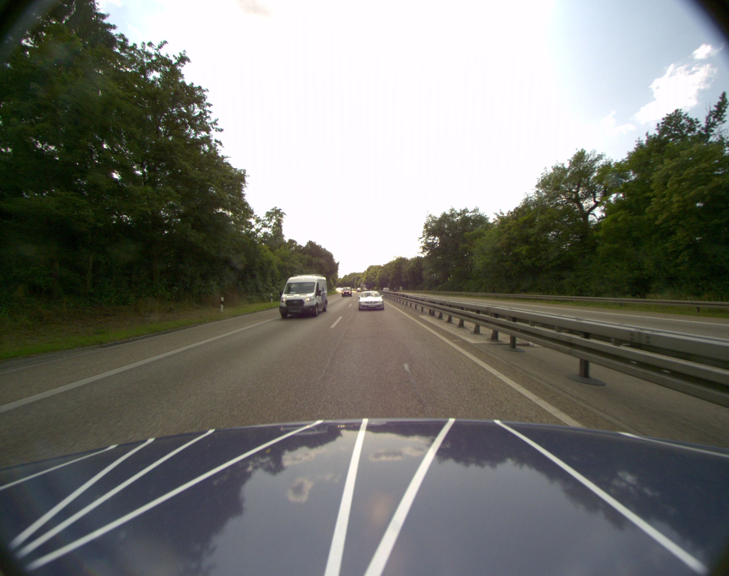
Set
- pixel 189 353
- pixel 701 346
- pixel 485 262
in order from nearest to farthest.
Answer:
pixel 189 353 < pixel 701 346 < pixel 485 262

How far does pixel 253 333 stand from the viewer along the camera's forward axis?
395 inches

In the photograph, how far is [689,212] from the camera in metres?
14.2

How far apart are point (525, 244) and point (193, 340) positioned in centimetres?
3344

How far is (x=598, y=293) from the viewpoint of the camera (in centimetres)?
2181

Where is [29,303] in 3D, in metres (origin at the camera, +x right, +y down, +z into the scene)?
(-12.09, 0.44, 9.19)

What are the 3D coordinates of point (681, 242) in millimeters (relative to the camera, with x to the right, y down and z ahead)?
(18317, -2779, 14839)

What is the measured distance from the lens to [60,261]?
33.1 feet

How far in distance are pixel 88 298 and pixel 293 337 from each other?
9.86 m

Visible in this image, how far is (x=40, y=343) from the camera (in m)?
7.71

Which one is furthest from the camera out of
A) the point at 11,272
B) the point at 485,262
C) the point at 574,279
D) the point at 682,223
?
the point at 485,262

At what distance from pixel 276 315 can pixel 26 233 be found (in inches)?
426

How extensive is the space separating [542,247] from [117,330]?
3258cm

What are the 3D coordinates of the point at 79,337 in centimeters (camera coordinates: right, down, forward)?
(-972, 160, 869)

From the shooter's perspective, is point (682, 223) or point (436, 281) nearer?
point (682, 223)

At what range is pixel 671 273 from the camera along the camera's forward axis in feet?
52.9

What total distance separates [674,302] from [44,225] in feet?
107

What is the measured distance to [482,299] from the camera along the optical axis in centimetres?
3450

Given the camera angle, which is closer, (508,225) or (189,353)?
(189,353)

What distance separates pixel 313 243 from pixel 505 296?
60.1 m

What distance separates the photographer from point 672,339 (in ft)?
29.1

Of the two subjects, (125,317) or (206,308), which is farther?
(206,308)

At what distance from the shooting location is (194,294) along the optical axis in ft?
56.1
